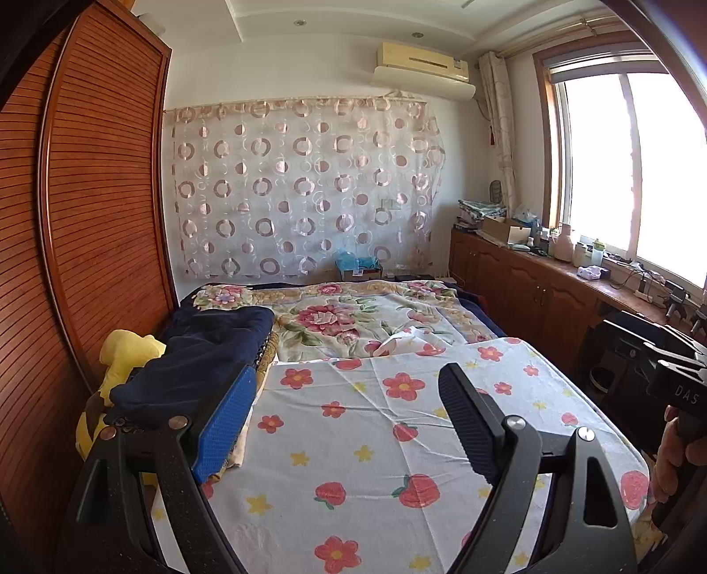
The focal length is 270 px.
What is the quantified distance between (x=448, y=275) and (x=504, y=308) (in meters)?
0.737

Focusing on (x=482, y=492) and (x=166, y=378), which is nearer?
(x=482, y=492)

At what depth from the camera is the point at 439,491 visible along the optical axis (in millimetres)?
232

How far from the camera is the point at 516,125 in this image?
148.7cm

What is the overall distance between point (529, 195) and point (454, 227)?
691 mm

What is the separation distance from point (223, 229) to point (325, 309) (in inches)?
45.25

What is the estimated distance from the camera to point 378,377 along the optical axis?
422mm

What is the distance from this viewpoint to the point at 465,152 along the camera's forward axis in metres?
1.880

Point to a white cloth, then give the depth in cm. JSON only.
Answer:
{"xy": [376, 442], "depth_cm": 30.5}

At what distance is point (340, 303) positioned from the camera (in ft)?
4.174

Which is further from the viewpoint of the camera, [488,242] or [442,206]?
[442,206]

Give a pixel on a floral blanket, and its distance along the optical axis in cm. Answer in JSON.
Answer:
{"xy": [345, 318], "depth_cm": 113.7}

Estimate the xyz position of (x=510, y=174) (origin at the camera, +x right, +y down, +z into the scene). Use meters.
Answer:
(1.229, -0.926, 1.639)

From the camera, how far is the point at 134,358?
419 millimetres

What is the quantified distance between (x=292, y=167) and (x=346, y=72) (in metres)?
0.879

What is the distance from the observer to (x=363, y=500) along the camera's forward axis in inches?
9.00

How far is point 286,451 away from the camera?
0.951 ft

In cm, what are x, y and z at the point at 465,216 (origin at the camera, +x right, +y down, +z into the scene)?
(92.0, -62.2, 190.8)

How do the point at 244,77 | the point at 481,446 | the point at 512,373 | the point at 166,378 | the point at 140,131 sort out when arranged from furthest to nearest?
1. the point at 244,77
2. the point at 140,131
3. the point at 512,373
4. the point at 166,378
5. the point at 481,446

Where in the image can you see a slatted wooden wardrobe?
[89, 221]
